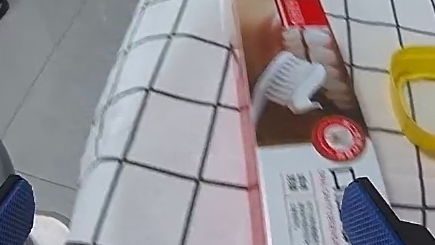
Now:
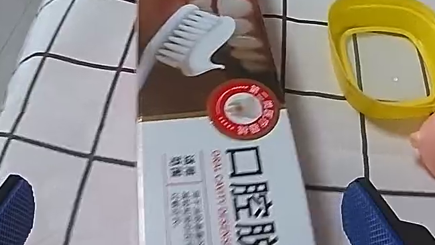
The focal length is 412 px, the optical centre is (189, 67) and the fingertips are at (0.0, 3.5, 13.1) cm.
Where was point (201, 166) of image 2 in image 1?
[311, 182]
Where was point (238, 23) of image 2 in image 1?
[327, 70]
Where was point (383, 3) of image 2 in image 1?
[431, 53]
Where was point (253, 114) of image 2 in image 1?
[347, 143]
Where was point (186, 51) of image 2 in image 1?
[290, 92]
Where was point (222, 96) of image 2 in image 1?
[322, 128]
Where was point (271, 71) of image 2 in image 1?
[356, 109]
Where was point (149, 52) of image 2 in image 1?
[259, 91]
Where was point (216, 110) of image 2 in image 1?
[319, 139]
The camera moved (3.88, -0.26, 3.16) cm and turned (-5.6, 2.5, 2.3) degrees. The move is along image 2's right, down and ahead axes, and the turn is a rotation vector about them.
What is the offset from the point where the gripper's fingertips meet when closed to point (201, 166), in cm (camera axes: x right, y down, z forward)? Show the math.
Same point in image 1: (311, 182)
Lens distortion: too large to triangulate
Estimated depth ≈ 12.6 cm
Right of the camera = (x − centre x) × depth / focal length = (201 − 189) × 12.6 / 412 = 0.4 cm
Down from the camera = (y − centre y) × depth / focal length = (166 − 67) × 12.6 / 412 = 3.0 cm
From the fingertips = (right, down, depth) − fingertips = (0.4, 3.0, 12.6) − (0.0, 3.5, 13.1) = (0.4, -0.5, -0.5) cm
Between the fingers? yes
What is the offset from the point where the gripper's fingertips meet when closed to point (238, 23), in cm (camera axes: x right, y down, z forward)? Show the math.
Same point in image 1: (327, 70)
Lens distortion: too large to triangulate
Estimated depth ≈ 16.3 cm
Right of the camera = (x − centre x) × depth / focal length = (238 − 189) × 16.3 / 412 = 1.9 cm
Down from the camera = (y − centre y) × depth / focal length = (23 − 67) × 16.3 / 412 = -1.7 cm
From the fingertips = (right, down, depth) − fingertips = (1.9, -1.7, 16.3) − (0.0, 3.5, 13.1) = (1.9, -5.2, 3.2) cm
Between the fingers? no
